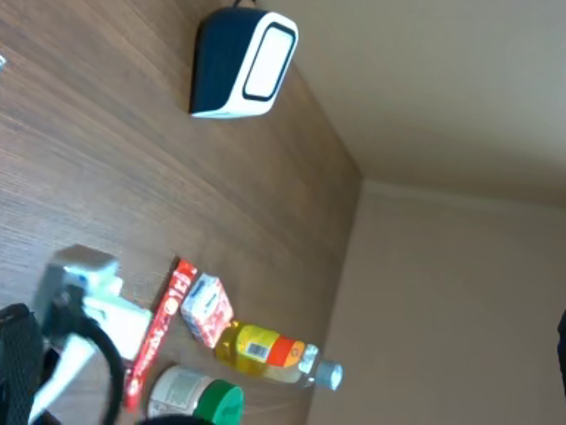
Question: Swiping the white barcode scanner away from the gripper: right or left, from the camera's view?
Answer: left

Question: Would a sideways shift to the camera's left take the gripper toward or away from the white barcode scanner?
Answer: toward

